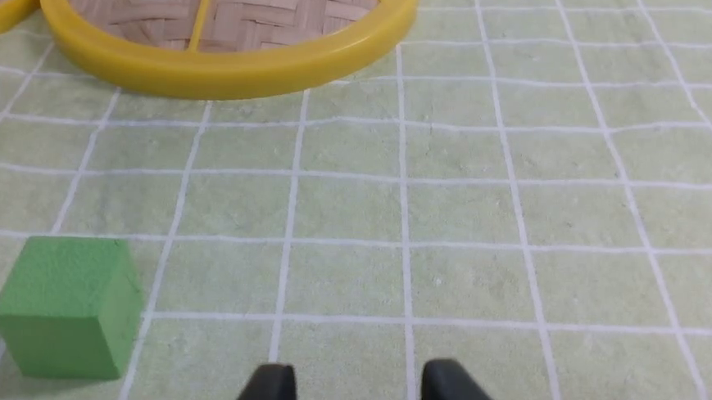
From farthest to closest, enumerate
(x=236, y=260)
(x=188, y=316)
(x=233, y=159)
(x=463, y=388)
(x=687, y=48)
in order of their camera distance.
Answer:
(x=687, y=48) > (x=233, y=159) > (x=236, y=260) > (x=188, y=316) > (x=463, y=388)

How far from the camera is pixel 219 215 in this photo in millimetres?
315

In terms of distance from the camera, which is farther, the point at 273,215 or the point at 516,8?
the point at 516,8

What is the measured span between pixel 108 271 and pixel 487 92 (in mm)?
225

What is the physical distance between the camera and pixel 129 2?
1.337 ft

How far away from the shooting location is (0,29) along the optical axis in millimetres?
426

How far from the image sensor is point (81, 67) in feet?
1.312

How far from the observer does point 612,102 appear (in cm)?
38.3

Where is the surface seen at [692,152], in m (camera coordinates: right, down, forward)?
(0.155, -0.022, 0.353)

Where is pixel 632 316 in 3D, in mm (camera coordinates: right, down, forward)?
(102, 43, 278)

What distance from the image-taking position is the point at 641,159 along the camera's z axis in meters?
0.348

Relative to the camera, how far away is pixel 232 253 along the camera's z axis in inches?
11.72

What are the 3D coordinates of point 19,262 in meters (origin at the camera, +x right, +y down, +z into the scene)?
(-0.112, 0.021, 0.244)

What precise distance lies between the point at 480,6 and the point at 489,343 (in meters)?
0.258

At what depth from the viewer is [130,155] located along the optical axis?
345 millimetres

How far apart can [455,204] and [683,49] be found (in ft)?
0.626

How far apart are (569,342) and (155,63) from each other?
24.1 centimetres

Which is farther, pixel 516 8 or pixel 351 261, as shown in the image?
pixel 516 8

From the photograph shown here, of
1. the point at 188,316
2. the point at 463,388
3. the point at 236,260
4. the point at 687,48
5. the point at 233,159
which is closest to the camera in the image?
the point at 463,388

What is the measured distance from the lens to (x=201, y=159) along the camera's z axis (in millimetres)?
343

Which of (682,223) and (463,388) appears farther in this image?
(682,223)

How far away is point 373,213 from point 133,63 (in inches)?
6.08

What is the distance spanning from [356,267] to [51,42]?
245mm
